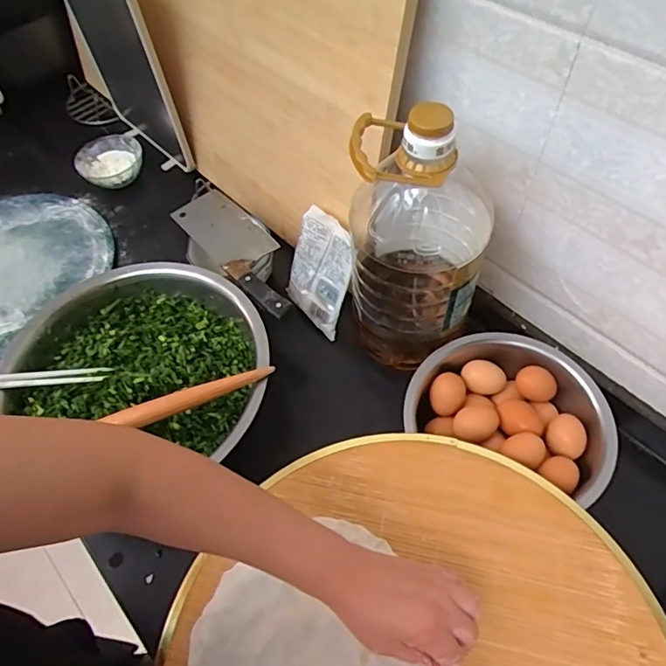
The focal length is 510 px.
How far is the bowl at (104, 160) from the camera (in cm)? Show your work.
Edge pixels: (73, 160), (142, 160)
Actual span ≈ 13.0 cm
Span in pixels = 142 - 73 = 69 px
Distance from the camera = focal length * actual span / span in pixels = 510 * 13.0 / 69 = 96.1 cm
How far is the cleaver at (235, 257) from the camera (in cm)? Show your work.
Edge pixels: (182, 205), (290, 308)
Actual span ≈ 21.7 cm
Span in pixels = sqrt((290 - 182)^2 + (308 - 205)^2) = 149 px
Distance from the camera = focal length * actual span / span in pixels = 510 * 21.7 / 149 = 74.3 cm
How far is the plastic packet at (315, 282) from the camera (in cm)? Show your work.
Edge pixels: (312, 206), (332, 341)
Actual span ≈ 19.9 cm
Span in pixels = sqrt((332 - 312)^2 + (341 - 206)^2) = 136 px
Distance from the camera = focal length * actual span / span in pixels = 510 * 19.9 / 136 = 74.6 cm
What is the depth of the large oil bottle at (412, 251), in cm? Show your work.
Edge pixels: (417, 103), (417, 366)
Actual span ≈ 31.4 cm
Span in pixels = 366 - 103 = 263 px
Distance from the camera = focal length * actual span / span in pixels = 510 * 31.4 / 263 = 60.9 cm
